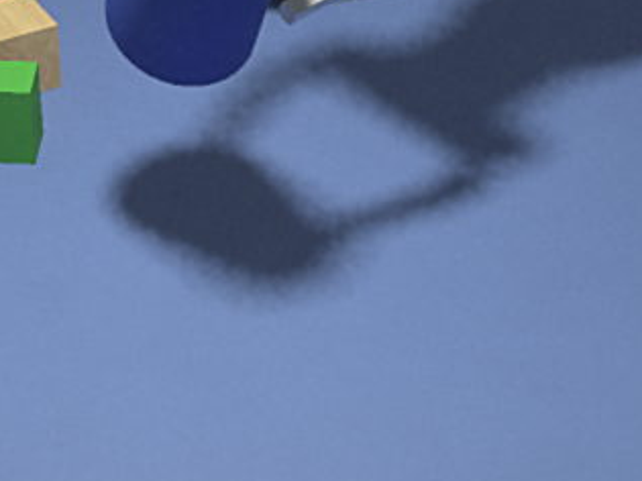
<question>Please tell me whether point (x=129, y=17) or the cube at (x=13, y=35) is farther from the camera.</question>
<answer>The cube at (x=13, y=35)</answer>
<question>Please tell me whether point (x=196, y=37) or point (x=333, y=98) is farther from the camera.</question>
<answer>Point (x=333, y=98)</answer>
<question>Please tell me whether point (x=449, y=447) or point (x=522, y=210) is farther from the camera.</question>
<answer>Point (x=522, y=210)</answer>
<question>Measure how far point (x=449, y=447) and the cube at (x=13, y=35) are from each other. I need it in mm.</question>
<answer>~372 mm</answer>
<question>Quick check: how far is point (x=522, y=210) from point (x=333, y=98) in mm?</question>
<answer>~148 mm</answer>
